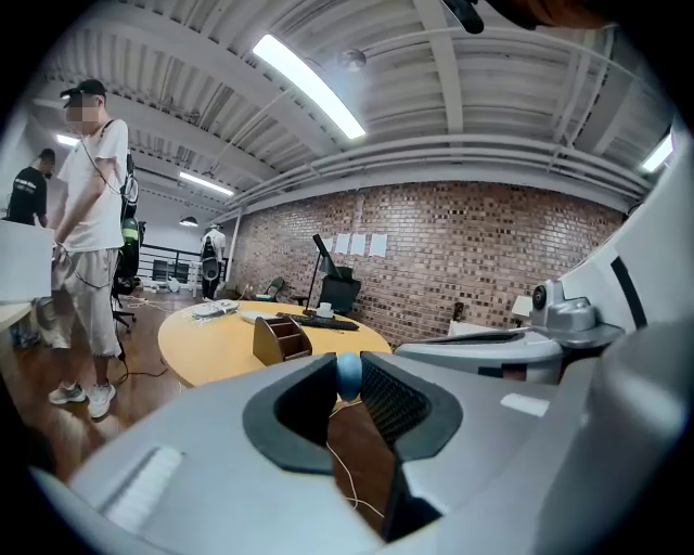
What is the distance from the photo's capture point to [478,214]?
1512 mm

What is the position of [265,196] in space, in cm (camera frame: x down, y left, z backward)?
(-208.7, 217.2, -381.5)

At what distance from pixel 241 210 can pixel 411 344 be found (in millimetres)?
5679

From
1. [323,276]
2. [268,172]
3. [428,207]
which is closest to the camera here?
[428,207]

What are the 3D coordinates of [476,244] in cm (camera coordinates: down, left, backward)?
(-34.3, -141.6, -151.0)

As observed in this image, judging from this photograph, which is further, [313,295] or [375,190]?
[313,295]

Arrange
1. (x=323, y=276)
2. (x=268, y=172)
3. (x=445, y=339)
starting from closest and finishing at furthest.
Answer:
(x=445, y=339)
(x=323, y=276)
(x=268, y=172)

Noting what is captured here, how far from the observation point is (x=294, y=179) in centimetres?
263.8

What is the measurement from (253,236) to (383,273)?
358.0 centimetres

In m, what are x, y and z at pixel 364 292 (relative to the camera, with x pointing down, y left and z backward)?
(0.218, -0.229, -2.130)

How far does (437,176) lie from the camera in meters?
1.781

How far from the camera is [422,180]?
1.879 m

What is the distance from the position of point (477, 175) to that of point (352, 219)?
5.890 feet

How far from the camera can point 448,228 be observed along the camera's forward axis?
167.8 centimetres

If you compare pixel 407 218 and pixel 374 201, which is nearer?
pixel 407 218

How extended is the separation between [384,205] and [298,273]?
179.8 cm

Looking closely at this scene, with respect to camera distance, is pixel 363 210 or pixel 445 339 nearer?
pixel 445 339

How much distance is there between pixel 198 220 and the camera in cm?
388.8

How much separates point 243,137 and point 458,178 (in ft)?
10.919

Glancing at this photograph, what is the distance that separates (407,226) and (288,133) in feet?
7.452

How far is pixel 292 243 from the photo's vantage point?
118.76 inches

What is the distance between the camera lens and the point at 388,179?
212.4 centimetres

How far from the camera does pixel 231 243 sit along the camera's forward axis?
173.94 inches
